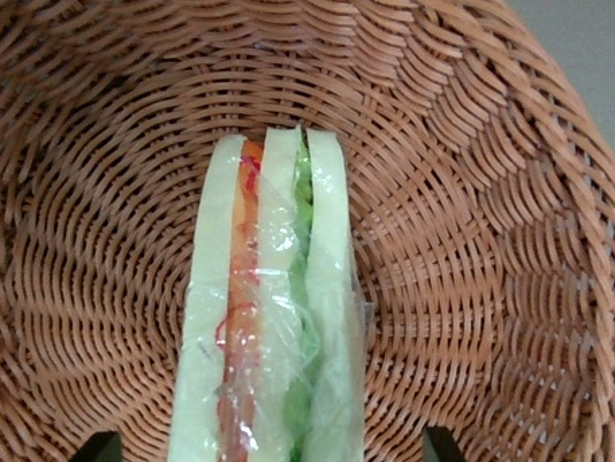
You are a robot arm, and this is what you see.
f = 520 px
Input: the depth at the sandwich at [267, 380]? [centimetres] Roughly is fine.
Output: 14 centimetres
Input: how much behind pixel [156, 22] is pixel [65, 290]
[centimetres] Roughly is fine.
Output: 3 centimetres
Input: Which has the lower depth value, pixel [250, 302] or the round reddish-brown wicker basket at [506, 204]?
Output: Pixel [250, 302]
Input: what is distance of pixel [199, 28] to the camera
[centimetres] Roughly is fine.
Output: 20 centimetres
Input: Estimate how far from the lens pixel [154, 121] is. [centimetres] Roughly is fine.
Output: 22 centimetres
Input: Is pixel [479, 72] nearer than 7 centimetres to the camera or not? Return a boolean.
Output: False
